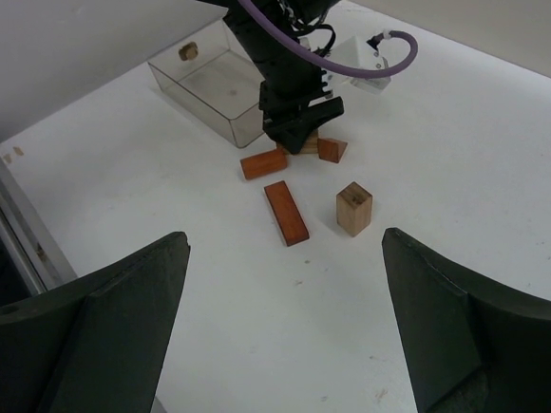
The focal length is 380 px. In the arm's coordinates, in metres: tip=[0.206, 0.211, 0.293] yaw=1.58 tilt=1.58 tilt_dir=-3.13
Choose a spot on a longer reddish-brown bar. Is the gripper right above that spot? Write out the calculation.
Longer reddish-brown bar: at (291, 223)
Spot straight below the gripper: (321, 392)
Gap right in the picture: about -0.028 m
Gap up in the picture: about 0.182 m
Picture right, in the arm's axes = (cos(yaw), sin(yaw)) = (cos(1.58), sin(1.58)) = (-0.009, 1.000)
Picture up, in the arm's axes = (-sin(yaw), cos(yaw)) = (-1.000, -0.009)
Move = gap right * picture right + gap up * picture up = -0.028 * (-0.009, 1.000) + 0.182 * (-1.000, -0.009) = (-0.182, -0.030) m
Target = tip + move = (0.206, 0.211) + (-0.182, -0.030) = (0.024, 0.181) m
Distance to move = sqrt((-0.182)^2 + (-0.030)^2) = 0.184 m
Lined up (within 0.02 m)? 0.184 >= 0.02, so no
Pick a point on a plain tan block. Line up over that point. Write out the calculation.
Plain tan block: at (354, 200)
Spot straight below the gripper: (321, 392)
Gap right in the picture: about 0.048 m
Gap up in the picture: about 0.177 m
Picture right, in the arm's axes = (cos(yaw), sin(yaw)) = (cos(1.58), sin(1.58)) = (-0.009, 1.000)
Picture up, in the arm's axes = (-sin(yaw), cos(yaw)) = (-1.000, -0.009)
Move = gap right * picture right + gap up * picture up = 0.048 * (-0.009, 1.000) + 0.177 * (-1.000, -0.009) = (-0.177, 0.046) m
Target = tip + move = (0.206, 0.211) + (-0.177, 0.046) = (0.029, 0.257) m
Distance to move = sqrt((-0.177)^2 + 0.046^2) = 0.183 m
Lined up before moving (within 0.02 m)? 0.183 >= 0.02, so no
